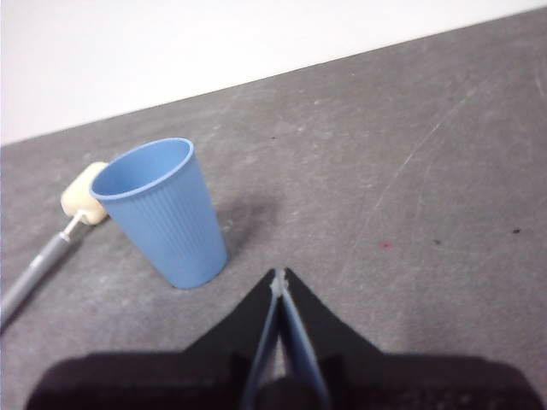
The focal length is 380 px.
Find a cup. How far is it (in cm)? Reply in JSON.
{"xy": [162, 210], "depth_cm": 27.1}
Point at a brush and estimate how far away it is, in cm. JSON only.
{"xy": [60, 235], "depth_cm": 42.2}
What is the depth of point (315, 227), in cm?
34.1
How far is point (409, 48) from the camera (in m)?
0.64
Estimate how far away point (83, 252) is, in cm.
42.6
